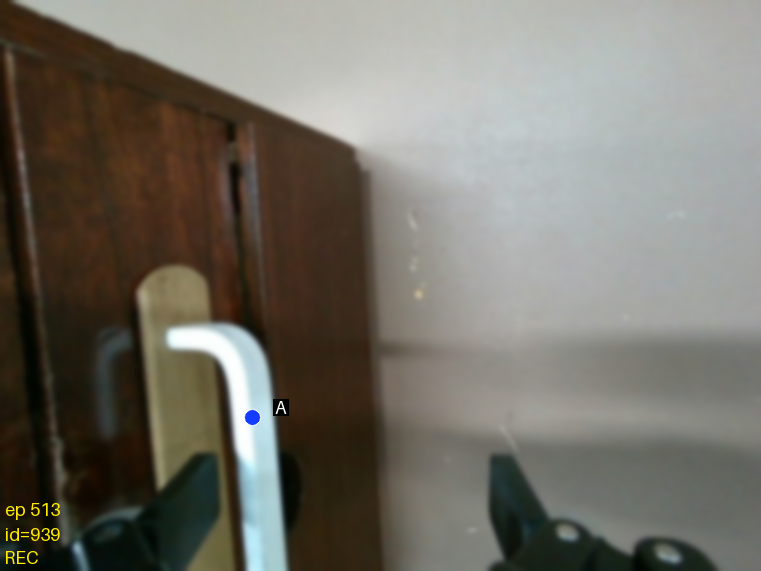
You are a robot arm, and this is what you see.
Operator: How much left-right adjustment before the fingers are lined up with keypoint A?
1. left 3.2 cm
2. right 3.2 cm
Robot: 1
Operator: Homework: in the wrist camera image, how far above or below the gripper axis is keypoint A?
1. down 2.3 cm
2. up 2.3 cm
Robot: 2
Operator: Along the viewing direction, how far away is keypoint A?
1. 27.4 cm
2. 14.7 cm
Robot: 2
